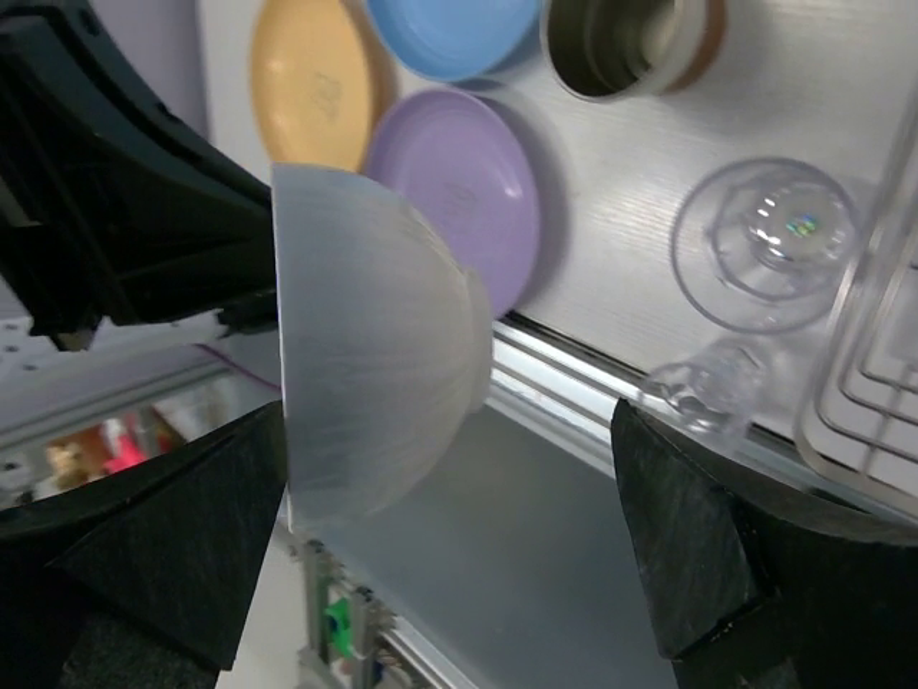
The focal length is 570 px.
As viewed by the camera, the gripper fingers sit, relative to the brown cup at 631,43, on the left.
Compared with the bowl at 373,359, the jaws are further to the right in the image.
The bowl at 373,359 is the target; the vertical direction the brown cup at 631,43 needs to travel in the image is down.
